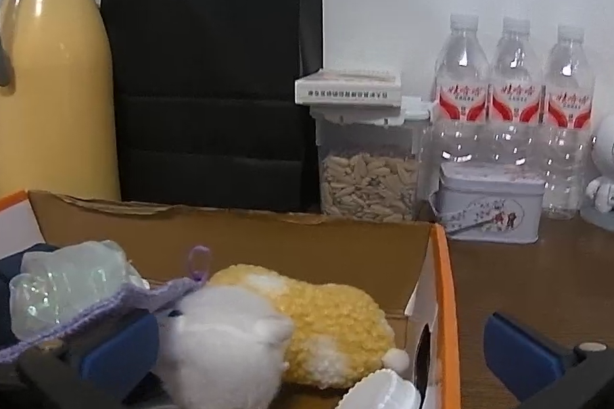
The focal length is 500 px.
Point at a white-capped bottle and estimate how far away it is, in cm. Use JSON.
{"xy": [380, 408], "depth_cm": 20.1}
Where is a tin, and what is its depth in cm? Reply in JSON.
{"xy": [491, 205], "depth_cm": 47.3}
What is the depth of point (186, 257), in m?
0.35
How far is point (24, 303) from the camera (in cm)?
19.6
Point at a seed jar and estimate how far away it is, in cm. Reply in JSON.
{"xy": [370, 161], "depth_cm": 49.1}
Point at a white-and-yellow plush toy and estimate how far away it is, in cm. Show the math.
Pixel: (342, 328)
Opposite edges: (296, 383), (317, 284)
Span in the image = √((317 − 296)² + (383 − 284)²) = 101 px
Physical span ≈ 5.1 cm
Depth = focal length × physical span / span in the image = 500 × 5.1 / 101 = 25.2 cm
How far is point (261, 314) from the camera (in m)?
0.19
